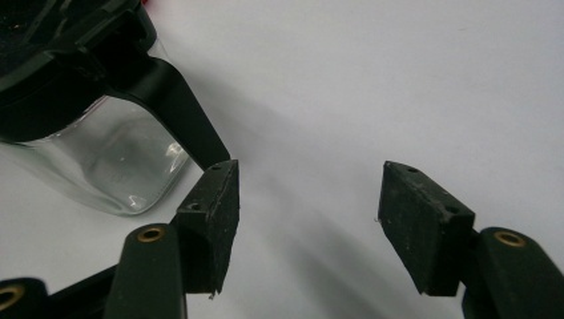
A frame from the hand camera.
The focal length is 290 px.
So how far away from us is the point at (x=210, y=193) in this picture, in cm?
7.5
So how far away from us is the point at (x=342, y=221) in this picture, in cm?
13.8
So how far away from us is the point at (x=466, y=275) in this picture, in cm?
6.7
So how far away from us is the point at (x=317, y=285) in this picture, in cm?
12.4
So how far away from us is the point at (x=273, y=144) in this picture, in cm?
17.1
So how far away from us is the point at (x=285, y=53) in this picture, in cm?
22.1
